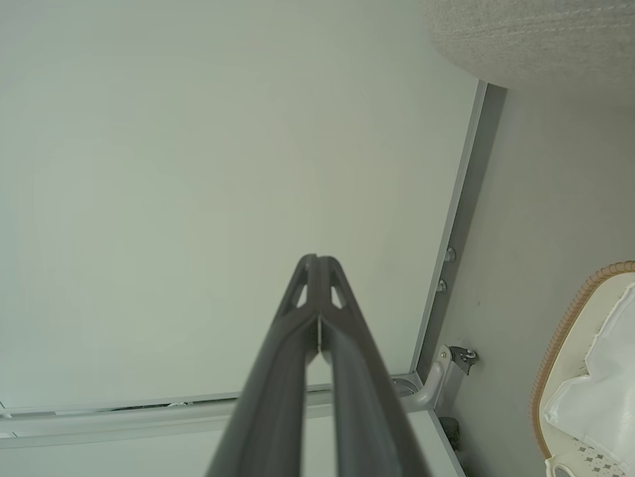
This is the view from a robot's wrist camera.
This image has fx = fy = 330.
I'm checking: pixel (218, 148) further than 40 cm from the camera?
Yes.

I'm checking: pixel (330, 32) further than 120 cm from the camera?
No.

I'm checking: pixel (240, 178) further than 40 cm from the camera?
Yes.

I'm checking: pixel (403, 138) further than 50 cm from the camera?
Yes.

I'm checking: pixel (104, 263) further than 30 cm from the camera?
Yes.

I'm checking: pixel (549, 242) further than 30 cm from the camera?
Yes.

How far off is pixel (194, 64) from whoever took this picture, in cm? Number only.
52.9

